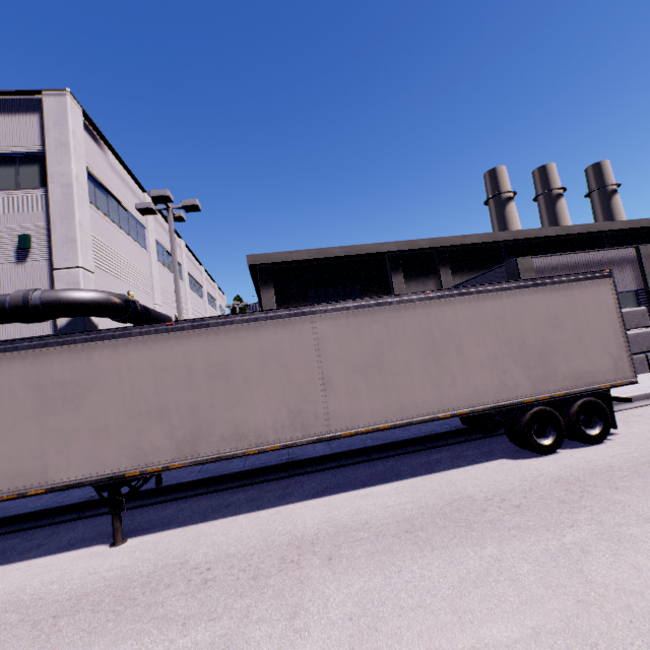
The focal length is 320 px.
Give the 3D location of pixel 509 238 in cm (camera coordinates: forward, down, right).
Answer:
(2641, -706, 1498)

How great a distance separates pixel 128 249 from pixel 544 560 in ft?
67.2

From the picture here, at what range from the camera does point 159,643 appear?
3666 mm

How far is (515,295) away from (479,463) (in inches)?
158

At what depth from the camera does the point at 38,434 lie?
5.95 m

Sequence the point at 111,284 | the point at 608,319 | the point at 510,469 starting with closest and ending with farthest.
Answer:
the point at 510,469
the point at 608,319
the point at 111,284

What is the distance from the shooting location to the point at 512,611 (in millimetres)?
3408

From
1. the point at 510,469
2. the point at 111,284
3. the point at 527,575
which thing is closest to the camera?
the point at 527,575

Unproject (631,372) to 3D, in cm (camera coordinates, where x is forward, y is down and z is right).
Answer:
(788, 114, 742)

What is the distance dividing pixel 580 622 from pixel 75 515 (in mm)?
9664

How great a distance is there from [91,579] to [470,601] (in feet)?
18.3

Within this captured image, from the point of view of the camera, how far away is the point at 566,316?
307 inches

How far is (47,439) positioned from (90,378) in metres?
1.28

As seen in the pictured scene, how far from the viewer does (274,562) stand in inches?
191

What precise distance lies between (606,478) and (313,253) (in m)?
20.6

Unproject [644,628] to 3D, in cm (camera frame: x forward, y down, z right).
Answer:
(303, 282, 298)

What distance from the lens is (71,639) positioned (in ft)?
12.9

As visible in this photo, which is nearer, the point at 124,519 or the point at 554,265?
the point at 124,519

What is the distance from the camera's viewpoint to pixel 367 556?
4.69 metres

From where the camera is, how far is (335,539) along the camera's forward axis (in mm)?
5219

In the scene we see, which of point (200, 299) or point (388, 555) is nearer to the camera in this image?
point (388, 555)

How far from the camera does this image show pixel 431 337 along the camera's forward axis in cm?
725
